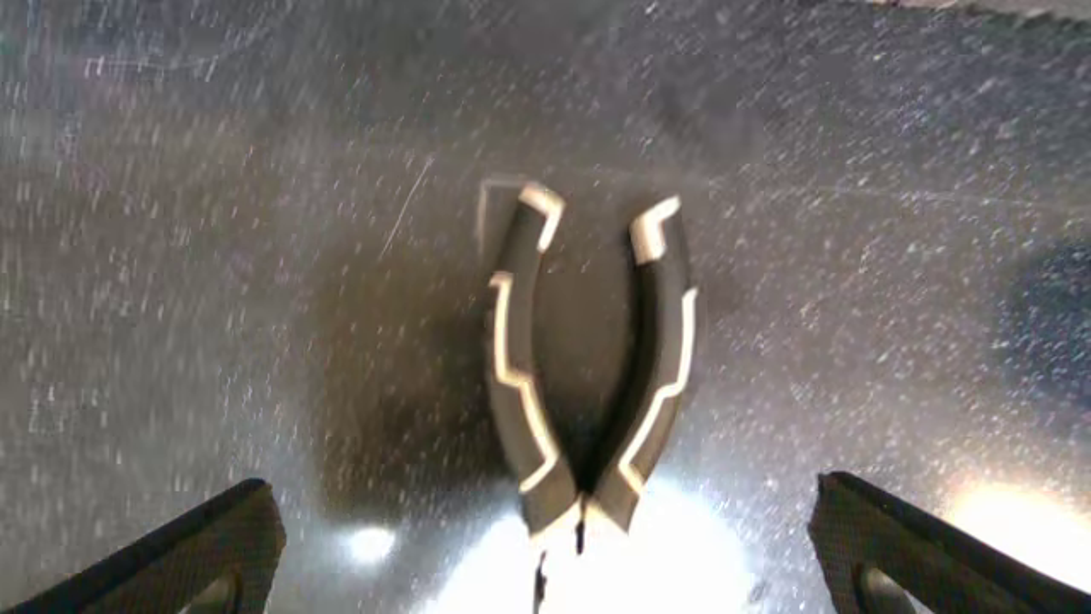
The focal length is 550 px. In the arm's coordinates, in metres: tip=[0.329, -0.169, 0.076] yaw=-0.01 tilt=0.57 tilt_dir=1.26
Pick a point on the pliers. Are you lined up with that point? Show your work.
Pliers: at (573, 519)
Going straight down, the gripper lands at: (512, 457)
Offset right in the picture ≈ 0.017 m
Offset up in the picture ≈ -0.017 m
Picture right, in the arm's axes = (cos(yaw), sin(yaw)) = (cos(-0.01), sin(-0.01)) = (1.000, -0.010)
Picture up, in the arm's axes = (-sin(yaw), cos(yaw)) = (0.010, 1.000)
Move = offset right × picture right + offset up × picture up = 0.017 × (1.000, -0.010) + (-0.017) × (0.010, 1.000) = (0.017, -0.017) m
New position = tip + move = (0.329, -0.169) + (0.017, -0.017) = (0.346, -0.186) m
Distance to move = √(0.017² + (-0.017)²) = 0.024 m
Lined up (within 0.02 m)? 0.024 ≥ 0.02, so no
